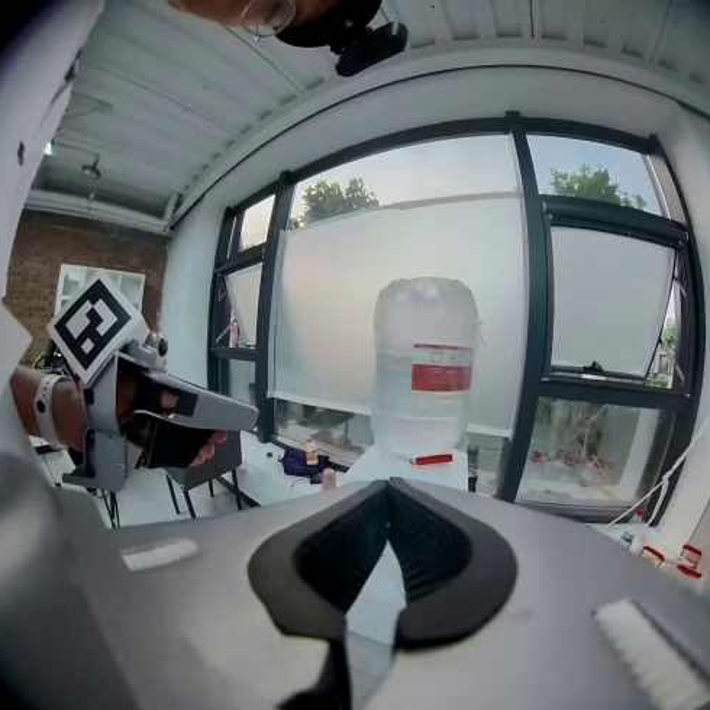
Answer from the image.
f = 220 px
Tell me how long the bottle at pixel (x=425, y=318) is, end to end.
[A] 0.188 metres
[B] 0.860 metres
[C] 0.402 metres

C

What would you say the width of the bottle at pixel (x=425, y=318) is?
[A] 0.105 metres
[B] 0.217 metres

B

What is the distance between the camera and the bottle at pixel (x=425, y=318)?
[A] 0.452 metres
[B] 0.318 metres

A

